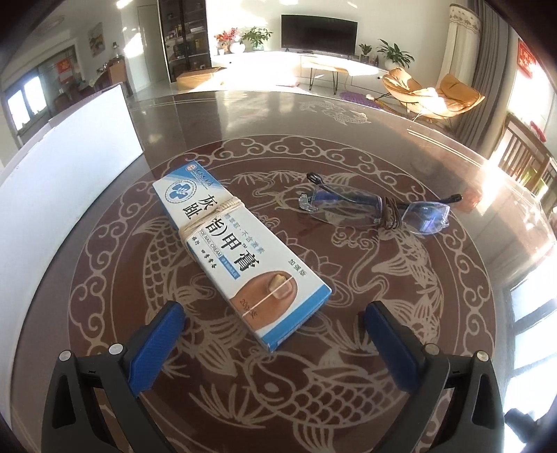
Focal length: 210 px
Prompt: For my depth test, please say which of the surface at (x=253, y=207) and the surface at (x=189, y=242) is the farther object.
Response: The surface at (x=253, y=207)

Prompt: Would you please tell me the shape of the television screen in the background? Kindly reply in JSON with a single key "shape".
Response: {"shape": "rectangular"}

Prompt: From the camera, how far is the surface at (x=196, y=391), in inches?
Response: 3.3 inches

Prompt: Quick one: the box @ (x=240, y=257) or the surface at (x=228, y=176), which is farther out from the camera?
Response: The surface at (x=228, y=176)

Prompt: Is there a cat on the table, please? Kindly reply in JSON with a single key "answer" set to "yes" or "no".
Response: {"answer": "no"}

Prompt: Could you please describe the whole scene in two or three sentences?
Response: A blue and white medicine-style box with Chinese writing and a pair of folded eyeglasses lie on a dark, glossy table decorated with an ornate pattern. Two black gripper fingers with blue inner pads reach in from the bottom of the view. In the background is a bright living room with a television, green plants and a tan lounge chair.

